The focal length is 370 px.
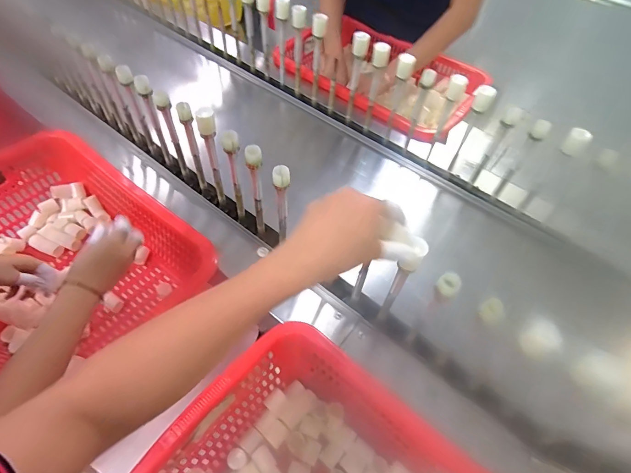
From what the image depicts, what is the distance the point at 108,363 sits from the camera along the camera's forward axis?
0.279 m

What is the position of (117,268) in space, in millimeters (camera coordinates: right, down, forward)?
(-287, 46, 531)

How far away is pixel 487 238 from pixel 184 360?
0.672 m

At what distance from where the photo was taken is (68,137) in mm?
788

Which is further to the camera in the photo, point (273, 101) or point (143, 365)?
point (273, 101)

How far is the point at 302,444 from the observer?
594mm

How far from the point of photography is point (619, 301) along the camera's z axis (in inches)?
23.71

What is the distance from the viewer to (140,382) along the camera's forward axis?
28.1 centimetres

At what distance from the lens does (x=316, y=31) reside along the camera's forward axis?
2.297 feet

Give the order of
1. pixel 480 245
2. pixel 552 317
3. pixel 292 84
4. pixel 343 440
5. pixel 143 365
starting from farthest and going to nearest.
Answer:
pixel 292 84, pixel 480 245, pixel 552 317, pixel 343 440, pixel 143 365

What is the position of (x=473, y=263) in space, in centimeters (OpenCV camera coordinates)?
(34.6, 6.0, 79.9)

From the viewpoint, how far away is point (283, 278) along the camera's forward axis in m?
0.311

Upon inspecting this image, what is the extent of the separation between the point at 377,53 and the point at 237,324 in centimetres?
56.5

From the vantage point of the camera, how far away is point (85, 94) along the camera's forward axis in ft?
2.727

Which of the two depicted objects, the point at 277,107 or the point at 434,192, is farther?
the point at 277,107

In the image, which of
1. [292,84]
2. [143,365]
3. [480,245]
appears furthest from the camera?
[292,84]

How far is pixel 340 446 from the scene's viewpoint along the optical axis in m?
0.593

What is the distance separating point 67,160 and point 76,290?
502 millimetres

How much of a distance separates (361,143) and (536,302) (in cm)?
48.4

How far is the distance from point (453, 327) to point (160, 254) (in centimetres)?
67.7

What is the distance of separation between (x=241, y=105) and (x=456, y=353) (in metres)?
0.852

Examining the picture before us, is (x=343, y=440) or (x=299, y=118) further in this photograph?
(x=299, y=118)

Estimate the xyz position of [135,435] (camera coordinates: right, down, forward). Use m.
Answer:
(-0.321, 0.356, 0.656)
